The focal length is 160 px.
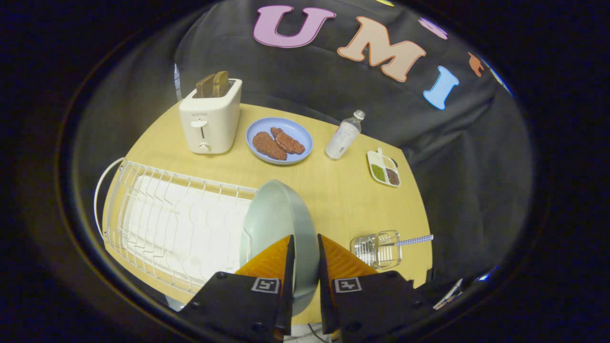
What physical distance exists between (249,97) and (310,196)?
656 mm

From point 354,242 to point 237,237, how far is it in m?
0.25

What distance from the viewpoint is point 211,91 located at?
283 mm

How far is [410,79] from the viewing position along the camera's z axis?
446 mm

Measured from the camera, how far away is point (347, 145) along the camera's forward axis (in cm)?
43.5

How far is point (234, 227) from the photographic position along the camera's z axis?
0.879 ft

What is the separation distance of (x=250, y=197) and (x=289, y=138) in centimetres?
24.8

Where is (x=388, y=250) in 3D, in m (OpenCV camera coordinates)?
(0.219, 0.227, 0.341)

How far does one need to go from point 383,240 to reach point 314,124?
542 mm

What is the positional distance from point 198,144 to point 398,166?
0.76 meters

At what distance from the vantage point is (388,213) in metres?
0.43

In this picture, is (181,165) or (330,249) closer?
(330,249)

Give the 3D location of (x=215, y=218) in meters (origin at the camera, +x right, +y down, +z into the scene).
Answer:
(-0.187, 0.094, 0.265)

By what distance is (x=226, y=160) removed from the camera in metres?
0.37

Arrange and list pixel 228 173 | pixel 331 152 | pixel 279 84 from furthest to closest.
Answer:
pixel 279 84 > pixel 331 152 > pixel 228 173

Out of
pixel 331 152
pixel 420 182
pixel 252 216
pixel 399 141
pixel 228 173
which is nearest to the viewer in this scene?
pixel 252 216

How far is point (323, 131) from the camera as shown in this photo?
59.7 cm

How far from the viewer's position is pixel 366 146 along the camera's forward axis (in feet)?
2.11

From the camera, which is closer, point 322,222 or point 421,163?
point 322,222

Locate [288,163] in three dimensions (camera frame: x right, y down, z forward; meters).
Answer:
(-0.053, -0.042, 0.406)

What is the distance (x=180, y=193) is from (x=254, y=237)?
21.5 centimetres

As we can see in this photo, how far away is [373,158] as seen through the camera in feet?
1.83

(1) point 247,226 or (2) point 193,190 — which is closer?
(1) point 247,226
